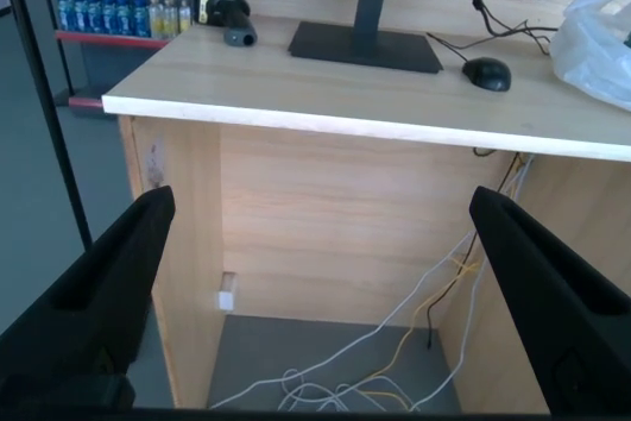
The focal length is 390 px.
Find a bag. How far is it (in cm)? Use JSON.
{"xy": [597, 64], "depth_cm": 49.9}
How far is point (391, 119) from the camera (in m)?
0.383
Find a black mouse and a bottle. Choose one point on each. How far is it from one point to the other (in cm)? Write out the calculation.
Black mouse: at (485, 70), depth: about 51.3 cm
Bottle: at (137, 18), depth: about 148.0 cm
Gap across the image: about 104.2 cm
Depth gap = 148.0 - 51.3 = 96.7 cm
Distance = sqrt(gap across the image^2 + depth gap^2) = sqrt(104.2^2 + 96.7^2) = 142.2 cm
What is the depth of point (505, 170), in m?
0.941
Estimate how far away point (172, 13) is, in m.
1.458
